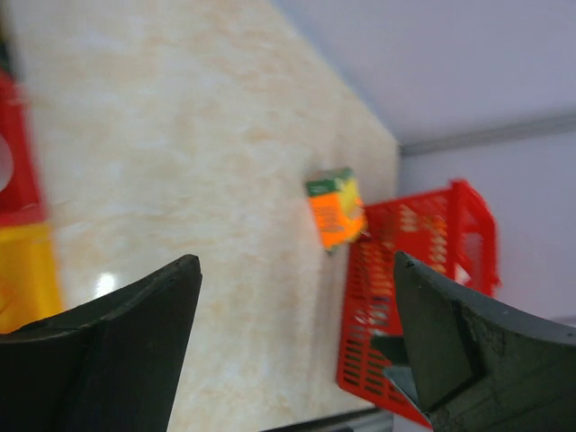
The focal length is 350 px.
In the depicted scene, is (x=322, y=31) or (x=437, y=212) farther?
(x=322, y=31)

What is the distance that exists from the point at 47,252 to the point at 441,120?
91.1 centimetres

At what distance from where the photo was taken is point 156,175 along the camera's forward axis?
1.418 feet

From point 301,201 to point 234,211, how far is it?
6.41 inches

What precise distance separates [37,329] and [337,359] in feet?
2.336

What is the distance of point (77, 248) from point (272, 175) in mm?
319

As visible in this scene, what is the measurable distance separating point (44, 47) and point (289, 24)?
1.429 ft

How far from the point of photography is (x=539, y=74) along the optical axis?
28.36 inches

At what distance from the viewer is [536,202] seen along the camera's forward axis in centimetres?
83.2

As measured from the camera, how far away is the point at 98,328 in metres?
0.074

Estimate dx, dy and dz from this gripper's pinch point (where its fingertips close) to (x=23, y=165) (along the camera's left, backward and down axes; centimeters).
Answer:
(22.9, -14.5, -6.3)

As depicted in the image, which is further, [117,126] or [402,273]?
[117,126]

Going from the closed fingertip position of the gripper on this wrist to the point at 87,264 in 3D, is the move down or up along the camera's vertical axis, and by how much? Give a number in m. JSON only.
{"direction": "down", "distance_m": 0.031}

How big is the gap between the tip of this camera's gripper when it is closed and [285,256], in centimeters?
46.5

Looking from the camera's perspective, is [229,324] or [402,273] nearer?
[402,273]

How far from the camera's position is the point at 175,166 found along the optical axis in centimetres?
45.4

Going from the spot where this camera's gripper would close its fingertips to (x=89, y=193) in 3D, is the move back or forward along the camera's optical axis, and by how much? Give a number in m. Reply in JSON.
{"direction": "forward", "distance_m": 0.222}

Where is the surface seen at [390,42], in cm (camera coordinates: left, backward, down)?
(-19.4, -69.3, -34.5)

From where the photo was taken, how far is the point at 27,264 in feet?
0.964

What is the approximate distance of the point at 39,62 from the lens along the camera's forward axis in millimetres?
342

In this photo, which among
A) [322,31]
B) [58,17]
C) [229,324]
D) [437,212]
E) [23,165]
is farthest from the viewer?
[322,31]

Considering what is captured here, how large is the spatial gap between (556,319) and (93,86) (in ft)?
3.093

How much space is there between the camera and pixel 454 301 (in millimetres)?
91

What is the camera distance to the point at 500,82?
0.757 metres

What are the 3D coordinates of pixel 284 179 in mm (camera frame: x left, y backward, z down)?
(14, -621, -65)

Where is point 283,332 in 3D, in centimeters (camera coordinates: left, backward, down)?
(1.5, -59.7, 19.7)

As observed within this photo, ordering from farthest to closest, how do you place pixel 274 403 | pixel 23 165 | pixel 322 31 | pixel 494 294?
1. pixel 494 294
2. pixel 322 31
3. pixel 274 403
4. pixel 23 165
